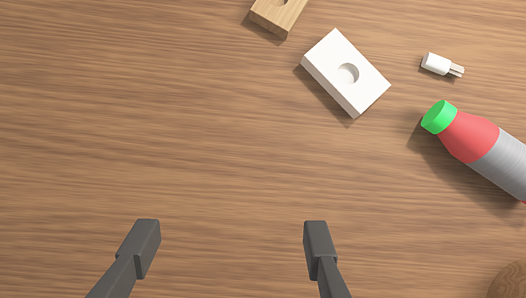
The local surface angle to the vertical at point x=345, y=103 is 1 degree.
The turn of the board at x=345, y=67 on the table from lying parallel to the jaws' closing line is 46 degrees.
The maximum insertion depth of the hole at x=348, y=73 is 7 millimeters.
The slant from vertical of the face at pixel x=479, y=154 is 39 degrees.
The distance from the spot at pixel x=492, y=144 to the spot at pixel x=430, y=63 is 97 millimeters.
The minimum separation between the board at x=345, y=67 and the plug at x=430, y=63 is 48 millimeters.
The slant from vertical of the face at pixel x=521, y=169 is 65 degrees.
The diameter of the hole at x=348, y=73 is 22 millimeters.
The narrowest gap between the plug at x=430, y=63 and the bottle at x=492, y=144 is 39 millimeters.
